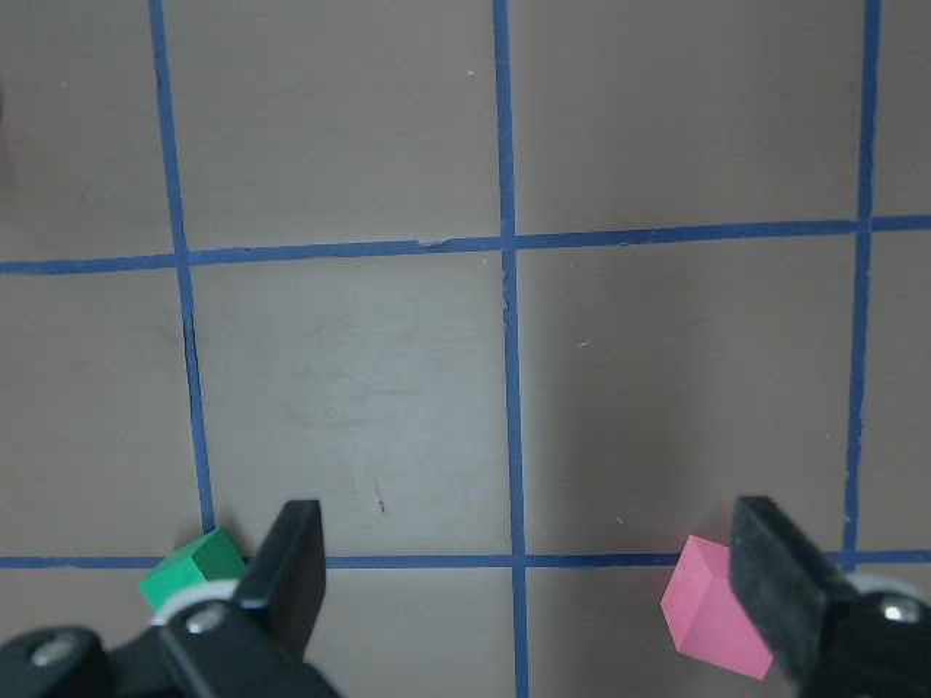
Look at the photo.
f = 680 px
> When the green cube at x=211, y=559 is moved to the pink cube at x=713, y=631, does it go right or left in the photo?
right
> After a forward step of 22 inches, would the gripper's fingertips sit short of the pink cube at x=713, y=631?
no
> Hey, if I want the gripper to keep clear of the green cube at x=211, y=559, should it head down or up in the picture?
up
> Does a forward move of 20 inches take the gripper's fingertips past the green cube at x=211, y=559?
yes
